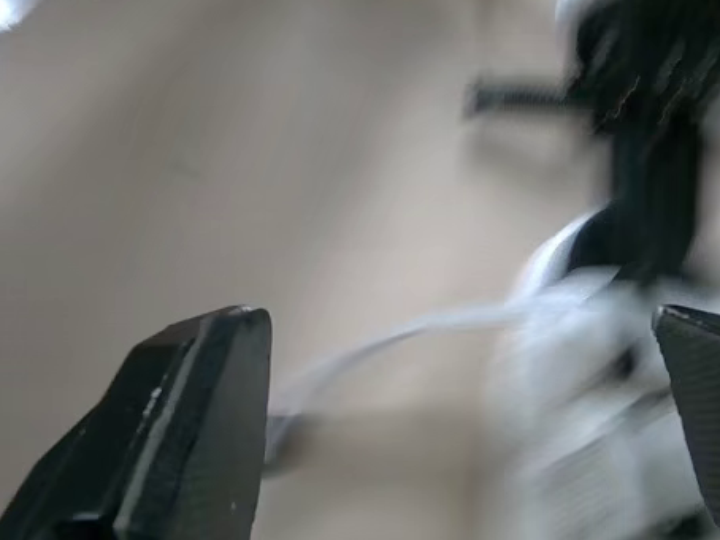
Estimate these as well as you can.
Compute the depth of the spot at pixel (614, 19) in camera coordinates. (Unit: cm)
18
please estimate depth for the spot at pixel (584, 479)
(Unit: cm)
15
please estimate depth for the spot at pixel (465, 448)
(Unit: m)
0.16
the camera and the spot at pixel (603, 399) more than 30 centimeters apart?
No
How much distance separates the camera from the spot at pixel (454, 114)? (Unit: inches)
8
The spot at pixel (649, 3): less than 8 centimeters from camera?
No
